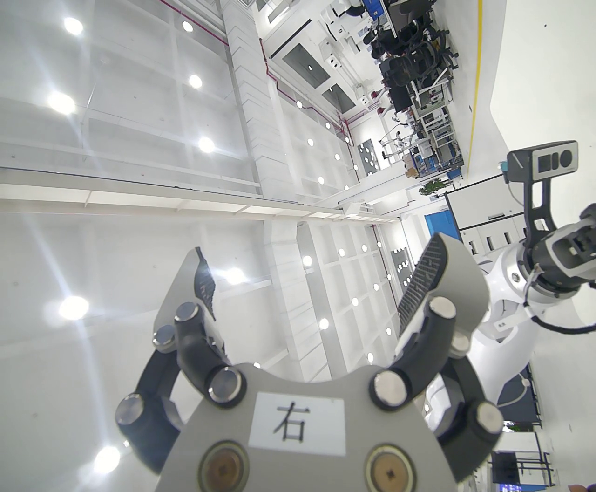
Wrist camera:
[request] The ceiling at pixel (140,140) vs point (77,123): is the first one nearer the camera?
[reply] No.
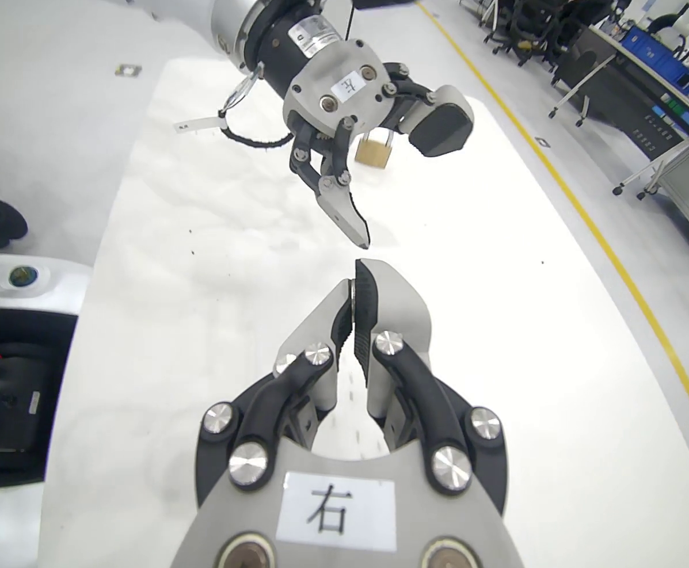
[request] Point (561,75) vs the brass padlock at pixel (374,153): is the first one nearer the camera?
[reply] No.
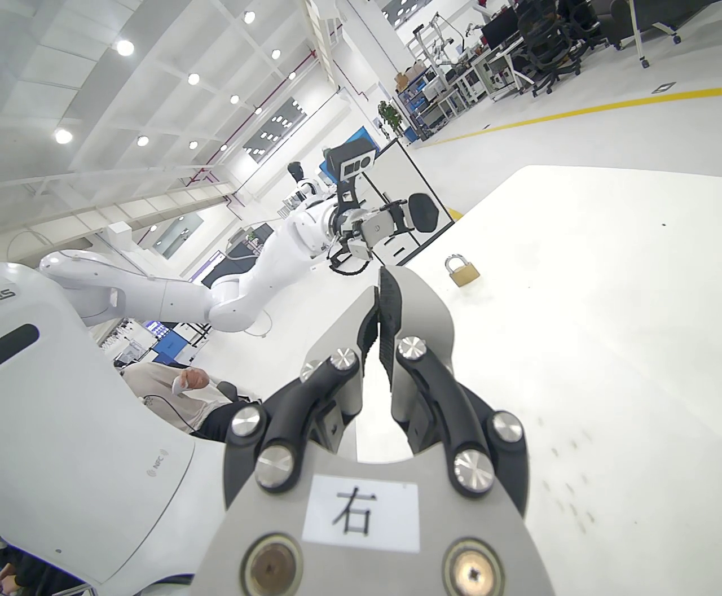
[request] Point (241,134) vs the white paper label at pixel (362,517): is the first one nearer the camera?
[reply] No.
